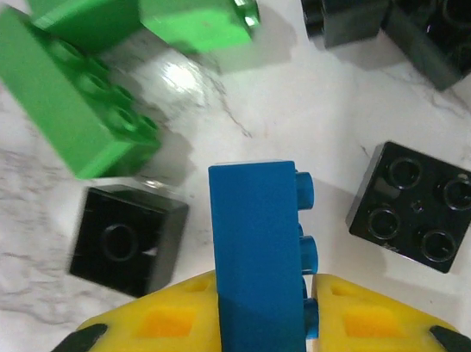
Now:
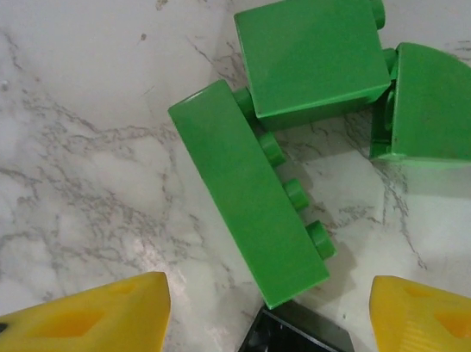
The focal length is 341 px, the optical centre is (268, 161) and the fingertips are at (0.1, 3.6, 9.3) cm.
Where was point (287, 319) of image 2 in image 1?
[112, 194]
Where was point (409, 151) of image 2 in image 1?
[155, 15]
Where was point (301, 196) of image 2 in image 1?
[92, 85]
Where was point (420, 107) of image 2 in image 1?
out of view
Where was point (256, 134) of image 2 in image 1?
[43, 43]
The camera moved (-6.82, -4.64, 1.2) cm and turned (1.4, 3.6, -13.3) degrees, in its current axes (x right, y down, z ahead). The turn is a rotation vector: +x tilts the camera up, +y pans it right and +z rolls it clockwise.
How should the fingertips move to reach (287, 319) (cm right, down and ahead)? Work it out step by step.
Same point in image 1: (112, 194)
Lens distortion: small
With the camera's turn undone = (112, 194) rotated by (-1.4, -3.6, 13.3) degrees = (81, 163)
Parallax in x = 81 - 287 = -206 px
Pixels from centre = 81 - 268 = -187 px
Depth = (focal length · move right - pixels from centre · move ahead) / parallax = (341 · (-6.82) - (-187) · 1.2) / (-206) = (-2325.62 - (-224.4)) / (-206) = -2101.22 / (-206) = 10.2 cm
Right of the camera = (x - centre x) · depth / focal length = (287 - 268) · 10.2 / 341 = 0.6 cm
Down from the camera = (y - centre y) · depth / focal length = (319 - 161) · 10.2 / 341 = 4.7 cm
Offset = (right, down, depth) - fingertips = (0.6, 4.7, 10.2) - (0.1, 3.6, 9.3) = (0.5, 1.1, 0.9) cm
Between the fingers? maybe
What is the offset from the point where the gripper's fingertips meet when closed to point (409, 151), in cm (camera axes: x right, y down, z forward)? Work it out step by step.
Same point in image 1: (155, 15)
Lens distortion: small
With the camera's turn undone = (155, 15) rotated by (-1.4, -3.6, 13.3) degrees = (169, -3)
Parallax in x = 169 - 409 = -240 px
Pixels from centre = 169 - 268 = -99 px
Depth = (focal length · move right - pixels from centre · move ahead) / parallax = (341 · (-6.82) - (-99) · 1.2) / (-240) = (-2325.62 - (-118.8)) / (-240) = -2206.82 / (-240) = 9.2 cm
Right of the camera = (x - centre x) · depth / focal length = (409 - 268) · 9.2 / 341 = 3.8 cm
Down from the camera = (y - centre y) · depth / focal length = (151 - 161) · 9.2 / 341 = -0.3 cm
Offset = (right, down, depth) - fingertips = (3.8, -0.3, 9.2) - (0.1, 3.6, 9.3) = (3.7, -3.9, -0.1) cm
Between the fingers? no
